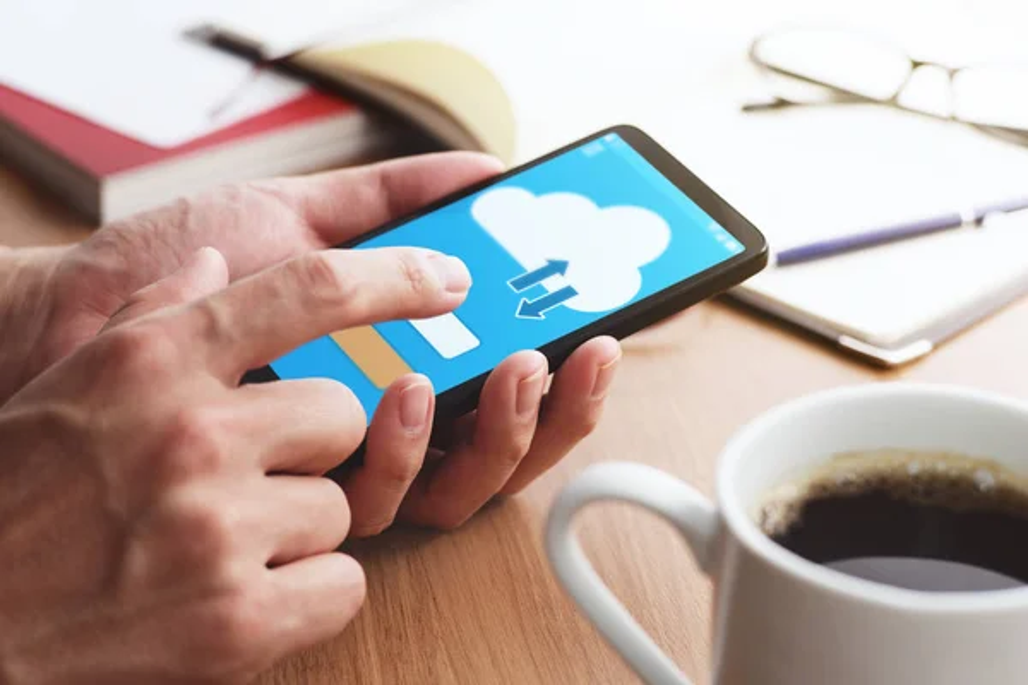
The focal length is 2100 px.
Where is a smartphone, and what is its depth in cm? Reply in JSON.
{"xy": [543, 269], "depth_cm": 52.4}
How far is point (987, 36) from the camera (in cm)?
70.7
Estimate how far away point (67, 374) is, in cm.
45.0
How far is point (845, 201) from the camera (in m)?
0.603
